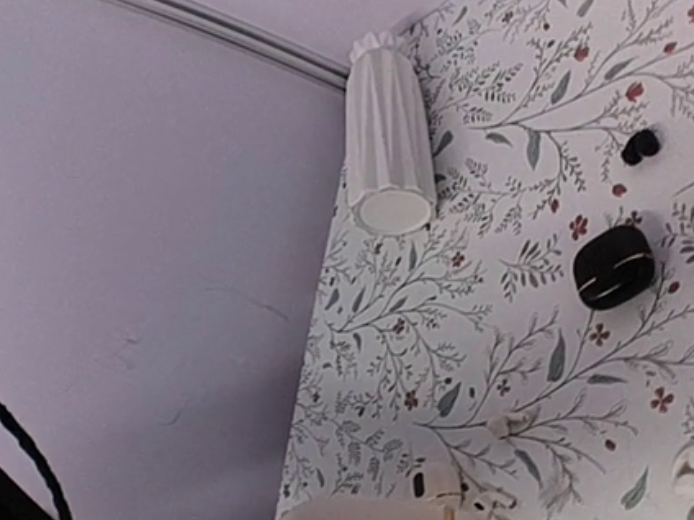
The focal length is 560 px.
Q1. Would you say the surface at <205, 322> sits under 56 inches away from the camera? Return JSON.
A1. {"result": true}

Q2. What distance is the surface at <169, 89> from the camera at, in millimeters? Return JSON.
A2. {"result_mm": 703}

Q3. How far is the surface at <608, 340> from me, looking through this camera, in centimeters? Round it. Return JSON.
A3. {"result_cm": 31}

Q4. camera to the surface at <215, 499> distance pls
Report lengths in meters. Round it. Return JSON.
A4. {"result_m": 0.66}

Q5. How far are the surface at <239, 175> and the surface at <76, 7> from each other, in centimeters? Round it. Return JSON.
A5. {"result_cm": 33}

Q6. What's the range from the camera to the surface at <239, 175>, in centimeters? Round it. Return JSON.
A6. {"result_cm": 74}

